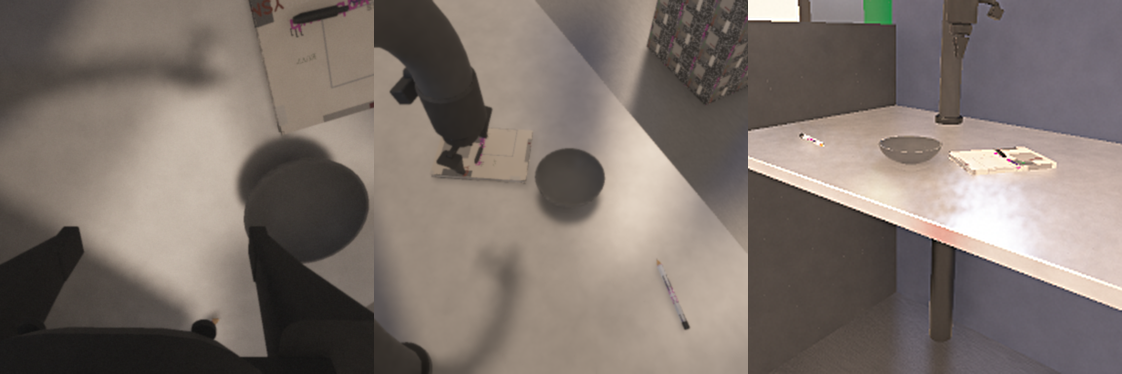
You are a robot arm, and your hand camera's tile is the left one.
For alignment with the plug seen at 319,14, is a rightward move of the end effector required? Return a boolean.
true
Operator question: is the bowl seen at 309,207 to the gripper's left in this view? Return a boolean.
false
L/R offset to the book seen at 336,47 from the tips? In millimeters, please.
144 mm to the right
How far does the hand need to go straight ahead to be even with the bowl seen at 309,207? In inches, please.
8.8 in
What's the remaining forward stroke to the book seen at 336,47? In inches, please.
8.3 in
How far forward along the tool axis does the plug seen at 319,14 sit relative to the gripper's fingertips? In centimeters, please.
19.9 cm
